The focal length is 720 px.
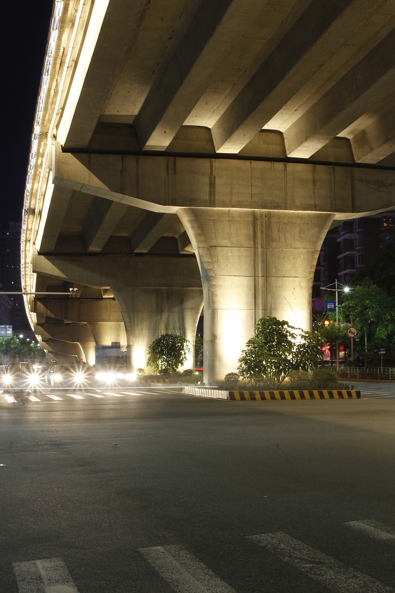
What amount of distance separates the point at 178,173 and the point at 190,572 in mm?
23551

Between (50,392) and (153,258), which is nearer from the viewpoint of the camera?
(50,392)

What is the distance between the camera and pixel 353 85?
22321mm

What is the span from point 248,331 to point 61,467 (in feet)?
63.4

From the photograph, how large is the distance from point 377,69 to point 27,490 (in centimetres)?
1690

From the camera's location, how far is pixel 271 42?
2087 centimetres

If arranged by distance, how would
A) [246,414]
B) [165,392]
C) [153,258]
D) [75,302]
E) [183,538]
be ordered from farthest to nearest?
[75,302]
[153,258]
[165,392]
[246,414]
[183,538]

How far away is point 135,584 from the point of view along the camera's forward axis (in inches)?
191

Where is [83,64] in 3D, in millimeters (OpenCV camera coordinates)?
(-3238, -6586, 20614)

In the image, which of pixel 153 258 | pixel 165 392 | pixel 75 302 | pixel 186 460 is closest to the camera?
pixel 186 460

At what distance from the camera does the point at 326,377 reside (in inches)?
1107

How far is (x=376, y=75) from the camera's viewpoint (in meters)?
21.0

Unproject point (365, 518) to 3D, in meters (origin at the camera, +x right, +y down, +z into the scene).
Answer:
(1.61, 2.12, 6.78)

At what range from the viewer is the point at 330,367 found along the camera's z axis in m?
67.7

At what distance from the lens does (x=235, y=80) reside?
23253mm

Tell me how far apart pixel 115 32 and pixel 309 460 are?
12118 mm

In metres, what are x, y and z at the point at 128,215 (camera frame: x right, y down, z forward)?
(-3.81, -4.49, 39.91)

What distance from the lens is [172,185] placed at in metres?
27.6

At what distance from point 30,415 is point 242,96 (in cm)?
1238

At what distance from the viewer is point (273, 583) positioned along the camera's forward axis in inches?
191

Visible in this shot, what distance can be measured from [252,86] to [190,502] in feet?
59.0

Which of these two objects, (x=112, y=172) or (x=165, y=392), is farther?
(x=165, y=392)

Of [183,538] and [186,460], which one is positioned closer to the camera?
[183,538]
